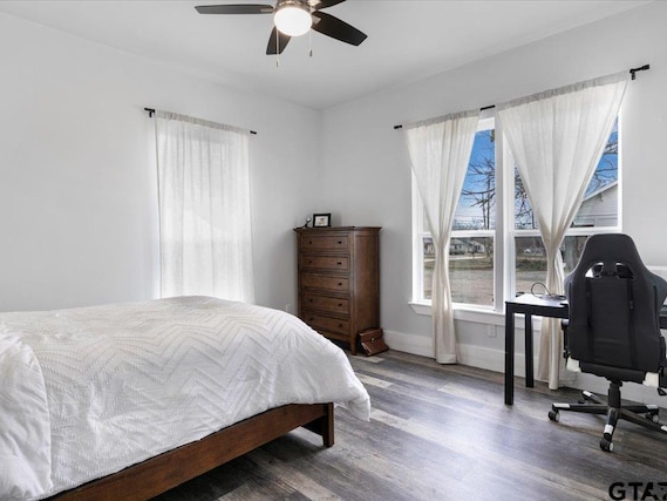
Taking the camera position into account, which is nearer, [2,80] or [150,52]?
[2,80]

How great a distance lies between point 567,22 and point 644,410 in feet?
8.81

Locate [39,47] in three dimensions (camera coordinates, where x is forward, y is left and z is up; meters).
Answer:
(2.82, 2.12, 1.46)

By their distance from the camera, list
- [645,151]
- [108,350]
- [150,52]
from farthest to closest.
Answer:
[150,52], [645,151], [108,350]

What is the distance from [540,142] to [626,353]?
65.8 inches

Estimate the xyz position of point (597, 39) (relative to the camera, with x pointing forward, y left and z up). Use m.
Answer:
(2.82, -1.90, 1.52)

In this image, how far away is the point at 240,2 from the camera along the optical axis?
2.61m

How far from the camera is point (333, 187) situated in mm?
4629

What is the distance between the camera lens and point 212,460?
1697 millimetres

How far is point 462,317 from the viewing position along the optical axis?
359cm

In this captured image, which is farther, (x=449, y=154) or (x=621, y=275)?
(x=449, y=154)

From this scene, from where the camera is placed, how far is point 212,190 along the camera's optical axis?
12.1ft

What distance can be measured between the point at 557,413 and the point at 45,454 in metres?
2.61

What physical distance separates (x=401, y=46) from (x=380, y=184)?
137cm

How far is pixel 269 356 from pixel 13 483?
0.98m

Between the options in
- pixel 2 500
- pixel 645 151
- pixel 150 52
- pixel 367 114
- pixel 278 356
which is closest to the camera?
pixel 2 500

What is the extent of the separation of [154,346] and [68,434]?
395 mm

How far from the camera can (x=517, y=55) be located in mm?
3203

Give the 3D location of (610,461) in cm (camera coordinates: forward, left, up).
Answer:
(198, -140, -107)

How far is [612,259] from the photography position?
2.09 metres

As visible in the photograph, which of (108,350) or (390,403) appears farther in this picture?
(390,403)

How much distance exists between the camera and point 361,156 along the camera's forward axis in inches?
171

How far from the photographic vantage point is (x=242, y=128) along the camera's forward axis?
13.1 feet
